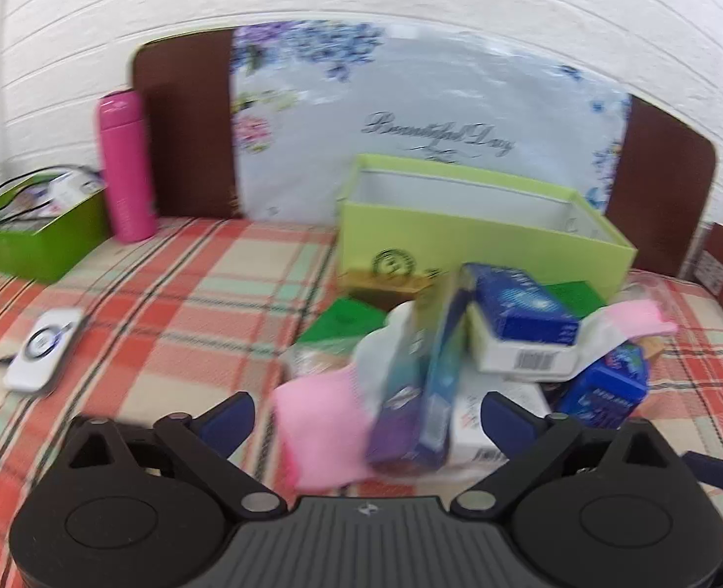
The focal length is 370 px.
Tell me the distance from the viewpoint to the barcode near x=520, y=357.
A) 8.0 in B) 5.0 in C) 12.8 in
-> A)
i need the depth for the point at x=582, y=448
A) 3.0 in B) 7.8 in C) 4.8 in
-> A)
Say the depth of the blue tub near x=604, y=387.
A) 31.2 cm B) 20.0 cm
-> B)
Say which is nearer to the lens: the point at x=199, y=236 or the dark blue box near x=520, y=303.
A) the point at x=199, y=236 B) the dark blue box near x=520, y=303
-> B)
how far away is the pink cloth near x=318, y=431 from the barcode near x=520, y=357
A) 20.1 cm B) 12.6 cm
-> B)
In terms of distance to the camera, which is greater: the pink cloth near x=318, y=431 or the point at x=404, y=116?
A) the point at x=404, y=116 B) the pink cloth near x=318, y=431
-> A)
